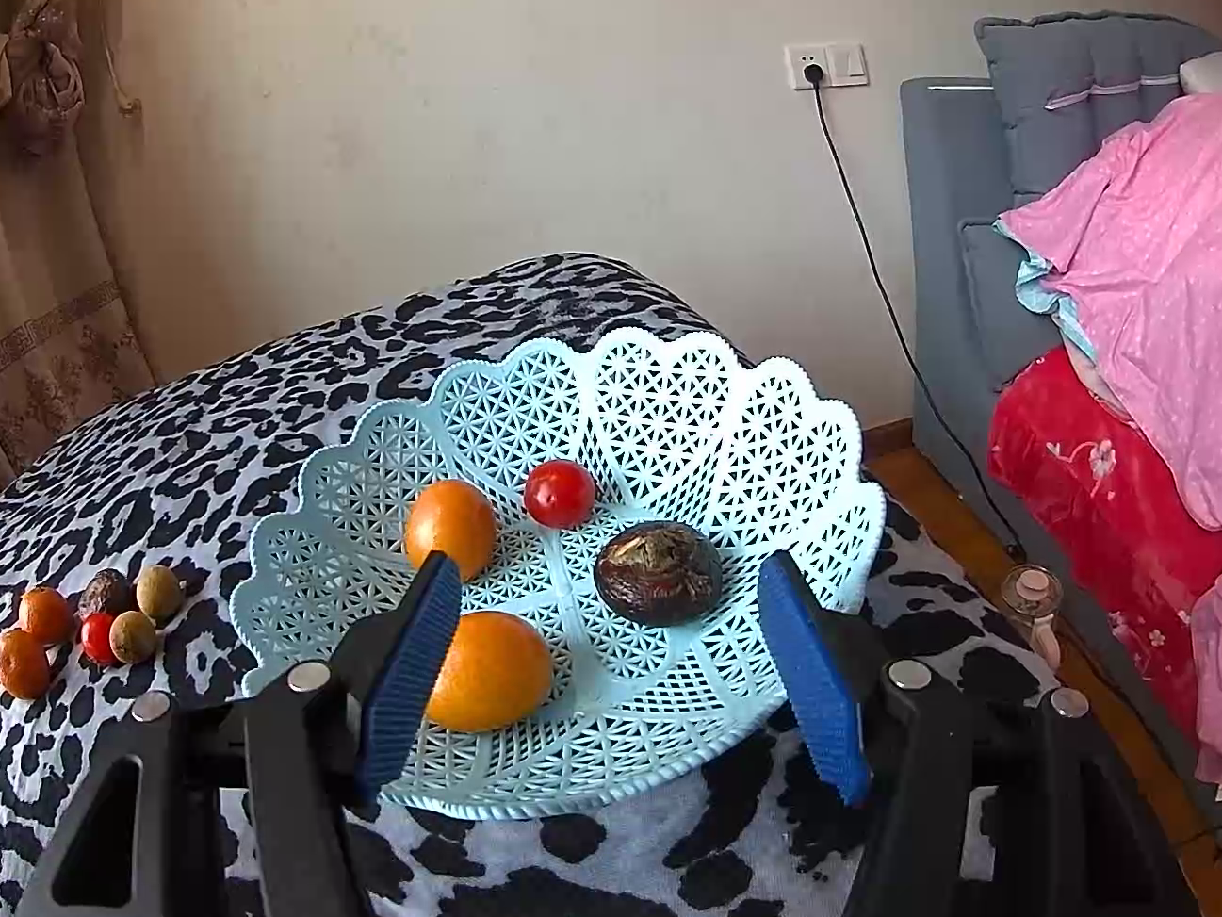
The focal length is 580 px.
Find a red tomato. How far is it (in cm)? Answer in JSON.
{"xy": [561, 489], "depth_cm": 23.2}
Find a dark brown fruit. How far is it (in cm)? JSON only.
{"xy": [659, 570], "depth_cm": 18.1}
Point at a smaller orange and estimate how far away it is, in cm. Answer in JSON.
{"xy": [450, 519], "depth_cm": 21.1}
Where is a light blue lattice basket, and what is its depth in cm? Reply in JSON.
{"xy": [681, 433], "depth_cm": 24.7}
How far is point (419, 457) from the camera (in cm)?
25.6
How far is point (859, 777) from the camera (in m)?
0.061
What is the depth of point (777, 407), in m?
0.213
